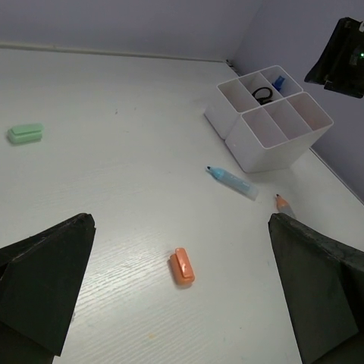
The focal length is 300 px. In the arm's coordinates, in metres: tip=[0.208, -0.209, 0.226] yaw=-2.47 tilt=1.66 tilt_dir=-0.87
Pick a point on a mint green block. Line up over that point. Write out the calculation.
Mint green block: pixel (26, 134)
Where the gripper would land: (104, 345)
Error right in the picture ≈ -0.163 m
Error up in the picture ≈ 0.248 m
Picture right, in the arm's axes = (cos(yaw), sin(yaw)) = (cos(-2.47), sin(-2.47)) = (-0.783, -0.622)
Picture up, in the arm's axes = (-sin(yaw), cos(yaw)) = (0.622, -0.783)
Move = error right × picture right + error up × picture up = -0.163 × (-0.783, -0.622) + 0.248 × (0.622, -0.783) = (0.282, -0.093) m
New position = tip + move = (0.208, -0.209) + (0.282, -0.093) = (0.490, -0.302) m
Distance to move = √(0.282² + (-0.093)²) = 0.297 m
Lined up before moving (within 0.02 m)? 0.297 ≥ 0.02, so no
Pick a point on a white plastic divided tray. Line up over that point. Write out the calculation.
White plastic divided tray: pixel (275, 152)
Where the gripper would land: (104, 345)
Error right in the picture ≈ 0.236 m
Error up in the picture ≈ 0.336 m
Picture right, in the arm's axes = (cos(yaw), sin(yaw)) = (cos(-2.47), sin(-2.47)) = (-0.783, -0.622)
Picture up, in the arm's axes = (-sin(yaw), cos(yaw)) = (0.622, -0.783)
Move = error right × picture right + error up × picture up = 0.236 × (-0.783, -0.622) + 0.336 × (0.622, -0.783) = (0.024, -0.410) m
New position = tip + move = (0.208, -0.209) + (0.024, -0.410) = (0.232, -0.619) m
Distance to move = √(0.024² + (-0.410)²) = 0.411 m
Lined up before moving (within 0.02 m)? 0.411 ≥ 0.02, so no
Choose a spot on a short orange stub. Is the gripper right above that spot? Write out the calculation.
Short orange stub: pixel (181, 265)
Where the gripper would land: (104, 345)
Error right in the picture ≈ 0.074 m
Error up in the picture ≈ 0.096 m
Picture right, in the arm's axes = (cos(yaw), sin(yaw)) = (cos(-2.47), sin(-2.47)) = (-0.783, -0.622)
Picture up, in the arm's axes = (-sin(yaw), cos(yaw)) = (0.622, -0.783)
Move = error right × picture right + error up × picture up = 0.074 × (-0.783, -0.622) + 0.096 × (0.622, -0.783) = (0.002, -0.121) m
New position = tip + move = (0.208, -0.209) + (0.002, -0.121) = (0.210, -0.330) m
Distance to move = √(0.002² + (-0.121)²) = 0.121 m
Lined up (within 0.02 m)? 0.121 ≥ 0.02, so no
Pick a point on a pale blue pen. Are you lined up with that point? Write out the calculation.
Pale blue pen: pixel (232, 183)
Where the gripper would land: (104, 345)
Error right in the picture ≈ 0.167 m
Error up in the picture ≈ 0.280 m
Picture right, in the arm's axes = (cos(yaw), sin(yaw)) = (cos(-2.47), sin(-2.47)) = (-0.783, -0.622)
Picture up, in the arm's axes = (-sin(yaw), cos(yaw)) = (0.622, -0.783)
Move = error right × picture right + error up × picture up = 0.167 × (-0.783, -0.622) + 0.280 × (0.622, -0.783) = (0.043, -0.323) m
New position = tip + move = (0.208, -0.209) + (0.043, -0.323) = (0.251, -0.532) m
Distance to move = √(0.043² + (-0.323)²) = 0.326 m
Lined up (within 0.02 m)? 0.326 ≥ 0.02, so no
